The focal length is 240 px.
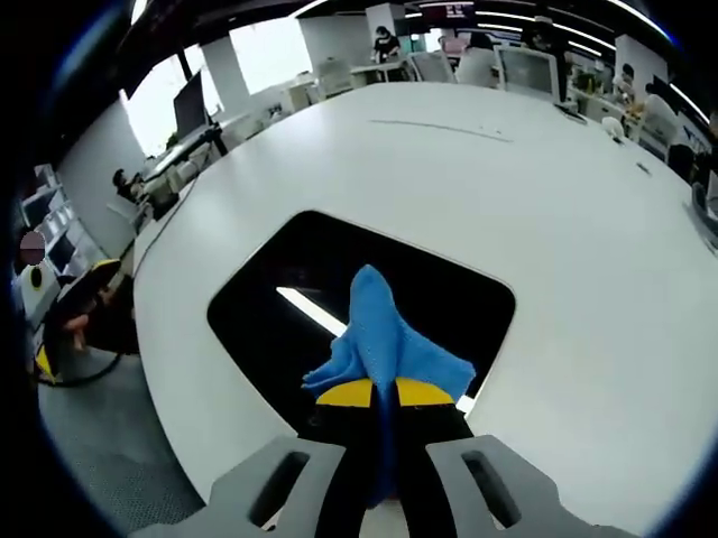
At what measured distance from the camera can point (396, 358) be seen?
0.364 ft

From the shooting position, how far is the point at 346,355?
0.402 feet

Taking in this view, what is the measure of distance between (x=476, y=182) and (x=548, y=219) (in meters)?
0.091

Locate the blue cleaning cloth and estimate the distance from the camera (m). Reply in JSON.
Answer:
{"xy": [387, 342], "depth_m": 0.115}

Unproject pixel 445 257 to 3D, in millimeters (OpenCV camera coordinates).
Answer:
(55, -13, 172)

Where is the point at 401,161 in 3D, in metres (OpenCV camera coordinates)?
(0.037, -0.150, 0.289)

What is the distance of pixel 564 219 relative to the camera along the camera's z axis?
0.182 metres

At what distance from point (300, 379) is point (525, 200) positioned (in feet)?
0.871

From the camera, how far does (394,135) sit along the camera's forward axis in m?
0.358

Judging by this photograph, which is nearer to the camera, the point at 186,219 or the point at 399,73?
the point at 186,219

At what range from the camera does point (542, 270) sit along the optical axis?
6.10 inches

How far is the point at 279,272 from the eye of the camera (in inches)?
7.72

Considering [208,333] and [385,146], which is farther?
[385,146]

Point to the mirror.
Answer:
(281, 286)

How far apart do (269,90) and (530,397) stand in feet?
18.317

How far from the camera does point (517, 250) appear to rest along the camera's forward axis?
171mm

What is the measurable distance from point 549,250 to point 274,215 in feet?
0.969

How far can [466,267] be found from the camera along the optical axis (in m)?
0.163

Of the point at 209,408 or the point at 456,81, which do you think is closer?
the point at 209,408
